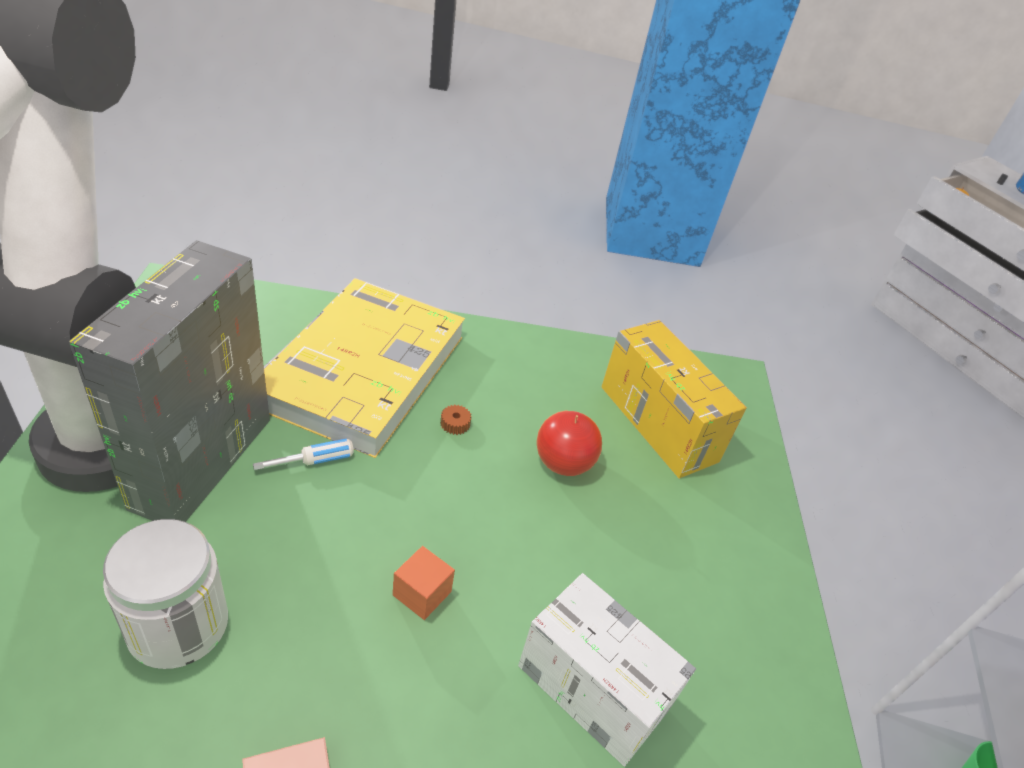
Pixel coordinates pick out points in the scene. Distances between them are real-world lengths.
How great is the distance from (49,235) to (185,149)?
211.4 cm

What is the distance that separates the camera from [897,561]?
1.686 meters

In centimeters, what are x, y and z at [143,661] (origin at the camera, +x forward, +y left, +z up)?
(64.2, 30.9, -23.2)

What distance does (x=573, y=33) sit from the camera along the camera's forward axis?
3.612m

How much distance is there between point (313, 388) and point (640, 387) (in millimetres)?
378

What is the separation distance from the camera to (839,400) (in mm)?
2053

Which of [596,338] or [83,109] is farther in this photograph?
[596,338]

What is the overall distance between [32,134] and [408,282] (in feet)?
5.208

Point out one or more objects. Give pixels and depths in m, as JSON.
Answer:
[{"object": "cube", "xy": [423, 582], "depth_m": 0.699}, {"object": "gear", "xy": [455, 419], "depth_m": 0.886}]

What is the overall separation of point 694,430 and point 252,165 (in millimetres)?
2096

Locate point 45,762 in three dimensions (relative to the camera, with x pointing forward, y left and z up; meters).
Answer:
(0.588, 0.358, -0.290)

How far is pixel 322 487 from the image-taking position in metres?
0.809

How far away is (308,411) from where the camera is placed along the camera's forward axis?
843 mm

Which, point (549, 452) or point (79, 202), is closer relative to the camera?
point (79, 202)

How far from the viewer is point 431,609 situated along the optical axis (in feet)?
2.351

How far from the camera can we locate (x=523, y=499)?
0.835 metres

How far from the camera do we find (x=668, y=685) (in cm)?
61.7
